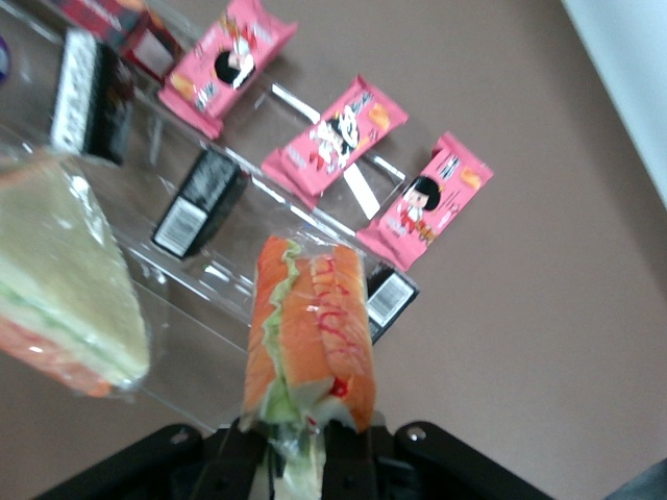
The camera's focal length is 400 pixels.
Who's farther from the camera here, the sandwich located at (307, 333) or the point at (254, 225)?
The point at (254, 225)
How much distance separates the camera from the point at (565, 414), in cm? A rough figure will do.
44 cm
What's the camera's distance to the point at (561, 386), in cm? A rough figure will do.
44 cm
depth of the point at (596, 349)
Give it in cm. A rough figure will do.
44 cm
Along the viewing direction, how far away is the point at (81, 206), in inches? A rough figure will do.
8 in
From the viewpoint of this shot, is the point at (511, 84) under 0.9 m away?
Yes
